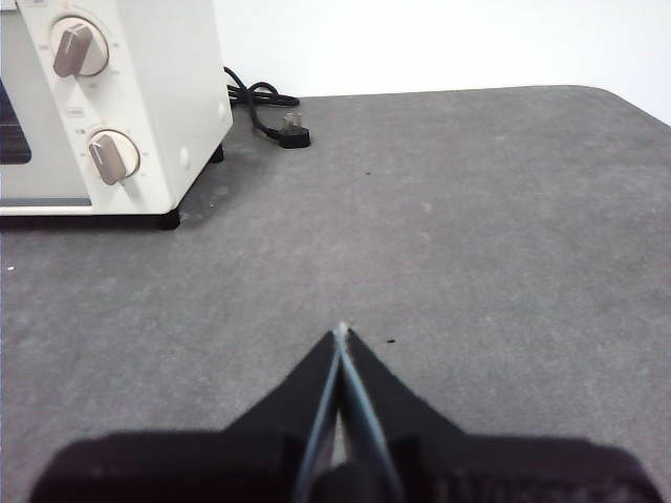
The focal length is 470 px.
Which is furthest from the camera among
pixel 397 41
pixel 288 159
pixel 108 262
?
pixel 397 41

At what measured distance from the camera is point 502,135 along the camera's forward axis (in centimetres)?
57.2

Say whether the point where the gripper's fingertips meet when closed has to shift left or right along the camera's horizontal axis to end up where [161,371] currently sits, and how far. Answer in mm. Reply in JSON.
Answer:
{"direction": "left", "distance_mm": 106}

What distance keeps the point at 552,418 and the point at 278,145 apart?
0.429 metres

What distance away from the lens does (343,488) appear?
0.112 metres

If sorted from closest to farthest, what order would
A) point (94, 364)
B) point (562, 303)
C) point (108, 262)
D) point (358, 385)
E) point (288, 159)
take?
point (358, 385) → point (94, 364) → point (562, 303) → point (108, 262) → point (288, 159)

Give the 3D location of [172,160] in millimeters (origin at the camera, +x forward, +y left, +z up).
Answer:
(375, 136, 71)

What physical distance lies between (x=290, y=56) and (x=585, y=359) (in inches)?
23.50

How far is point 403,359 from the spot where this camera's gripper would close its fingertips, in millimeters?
156

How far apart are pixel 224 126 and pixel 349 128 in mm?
171

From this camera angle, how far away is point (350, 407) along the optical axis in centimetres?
10.5

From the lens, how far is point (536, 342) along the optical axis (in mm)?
290

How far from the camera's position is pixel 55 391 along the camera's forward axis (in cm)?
26.7

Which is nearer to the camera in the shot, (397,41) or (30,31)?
(30,31)

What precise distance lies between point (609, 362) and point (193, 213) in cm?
34.7

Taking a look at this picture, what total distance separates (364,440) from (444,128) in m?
0.557

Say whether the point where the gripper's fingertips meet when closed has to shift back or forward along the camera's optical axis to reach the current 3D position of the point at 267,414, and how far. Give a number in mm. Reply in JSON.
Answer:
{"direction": "back", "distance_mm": 50}

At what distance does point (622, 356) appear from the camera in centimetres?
27.9

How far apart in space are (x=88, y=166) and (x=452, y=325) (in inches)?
11.24

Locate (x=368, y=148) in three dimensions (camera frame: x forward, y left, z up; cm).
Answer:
(55.4, -2.9, 12.0)

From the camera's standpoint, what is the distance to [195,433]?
0.190 feet

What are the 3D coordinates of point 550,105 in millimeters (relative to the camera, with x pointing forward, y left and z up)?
(657, -286, 200)

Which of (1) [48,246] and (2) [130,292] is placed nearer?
(2) [130,292]

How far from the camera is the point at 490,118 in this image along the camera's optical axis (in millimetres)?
624

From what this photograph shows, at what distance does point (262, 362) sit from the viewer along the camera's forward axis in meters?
0.283

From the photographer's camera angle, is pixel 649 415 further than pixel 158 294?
No

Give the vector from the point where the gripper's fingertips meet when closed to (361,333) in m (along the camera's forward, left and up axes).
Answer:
(0.167, -0.011, -0.028)
